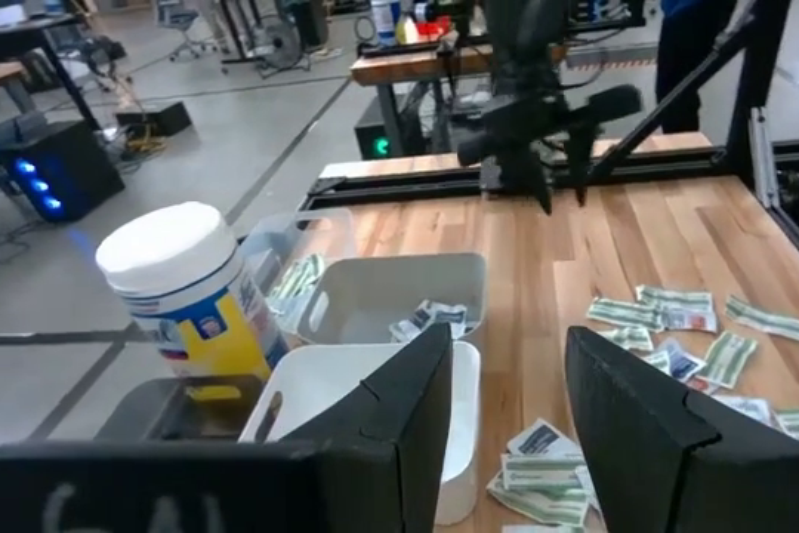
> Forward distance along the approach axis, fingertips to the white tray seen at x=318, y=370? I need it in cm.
~31.4 centimetres.
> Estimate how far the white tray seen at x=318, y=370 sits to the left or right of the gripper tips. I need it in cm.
Left 16.3 centimetres.
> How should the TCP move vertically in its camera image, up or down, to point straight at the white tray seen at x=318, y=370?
Down.
